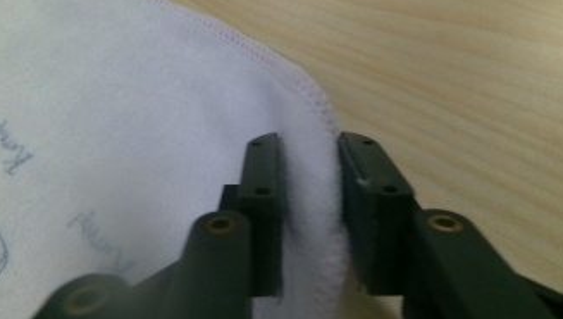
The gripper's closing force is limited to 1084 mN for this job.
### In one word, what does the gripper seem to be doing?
Grasping

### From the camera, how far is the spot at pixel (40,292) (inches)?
Approx. 3.8 inches.

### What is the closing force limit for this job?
The closing force limit is 1084 mN.

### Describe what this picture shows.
A dark two-jawed gripper is at the stitched edge of a pale cloth with some handwriting on it, lying on a light wood-grain surface.

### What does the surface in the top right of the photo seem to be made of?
It seems to be made of light-coloured wood.

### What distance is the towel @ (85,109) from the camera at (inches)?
Approx. 5.2 inches.

